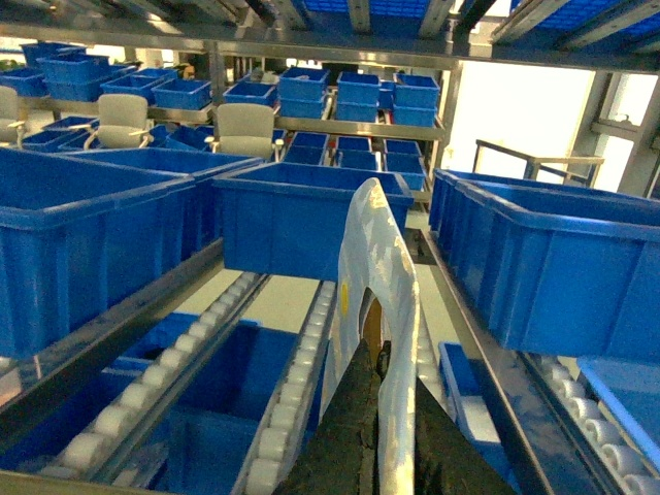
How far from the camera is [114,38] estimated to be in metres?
1.036

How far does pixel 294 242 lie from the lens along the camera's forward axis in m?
0.741

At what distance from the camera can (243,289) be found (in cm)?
70.0

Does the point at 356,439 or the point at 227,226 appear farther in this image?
the point at 227,226

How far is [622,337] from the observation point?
49.3 cm

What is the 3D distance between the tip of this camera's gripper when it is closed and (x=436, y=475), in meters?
0.041

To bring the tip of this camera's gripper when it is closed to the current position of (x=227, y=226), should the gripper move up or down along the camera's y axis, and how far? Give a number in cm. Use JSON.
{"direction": "up", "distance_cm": 7.6}

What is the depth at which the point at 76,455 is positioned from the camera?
1.118 ft

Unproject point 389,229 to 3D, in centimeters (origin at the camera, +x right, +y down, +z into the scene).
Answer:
(1.2, -0.7, 10.4)

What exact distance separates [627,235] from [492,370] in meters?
0.208

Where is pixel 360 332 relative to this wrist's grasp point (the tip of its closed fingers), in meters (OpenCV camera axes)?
(-0.003, -0.001, 0.016)

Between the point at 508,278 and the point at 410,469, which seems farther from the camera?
the point at 508,278

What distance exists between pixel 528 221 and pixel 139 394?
44.8cm

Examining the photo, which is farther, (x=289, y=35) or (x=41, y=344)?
(x=289, y=35)

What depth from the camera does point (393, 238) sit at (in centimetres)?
10.0

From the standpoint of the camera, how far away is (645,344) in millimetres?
493

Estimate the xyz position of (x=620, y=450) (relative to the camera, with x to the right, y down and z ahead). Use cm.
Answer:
(26.1, 18.2, 38.3)

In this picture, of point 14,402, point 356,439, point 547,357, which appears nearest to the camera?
point 356,439

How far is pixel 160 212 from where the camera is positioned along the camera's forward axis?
618 mm

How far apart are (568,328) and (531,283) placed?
0.078 metres

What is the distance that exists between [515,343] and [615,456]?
153 millimetres

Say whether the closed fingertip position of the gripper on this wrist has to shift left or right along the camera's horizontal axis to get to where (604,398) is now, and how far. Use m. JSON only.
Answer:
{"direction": "right", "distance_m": 0.259}

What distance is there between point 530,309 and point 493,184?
0.396 meters

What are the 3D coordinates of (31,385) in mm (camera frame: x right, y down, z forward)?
(-289, 122, 383)

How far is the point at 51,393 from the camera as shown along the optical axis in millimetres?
398

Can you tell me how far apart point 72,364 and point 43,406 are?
0.046 m

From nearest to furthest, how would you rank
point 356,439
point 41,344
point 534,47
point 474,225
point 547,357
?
point 356,439, point 41,344, point 547,357, point 474,225, point 534,47
